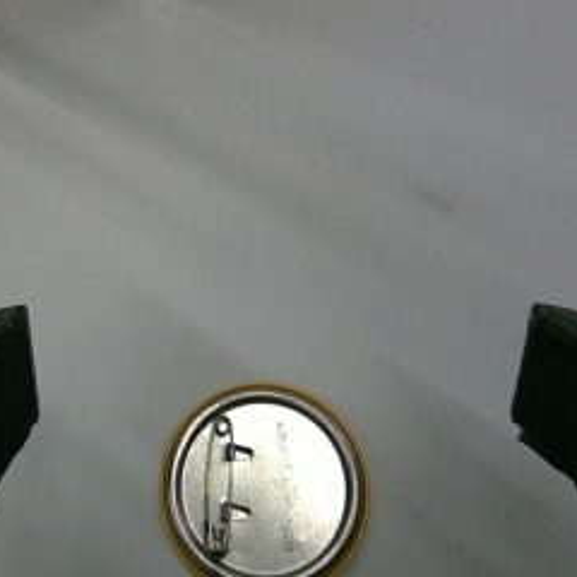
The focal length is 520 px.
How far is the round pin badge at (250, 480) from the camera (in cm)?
11.2
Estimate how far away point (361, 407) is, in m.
0.12
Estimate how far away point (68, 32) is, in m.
0.19
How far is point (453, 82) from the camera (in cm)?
16.5
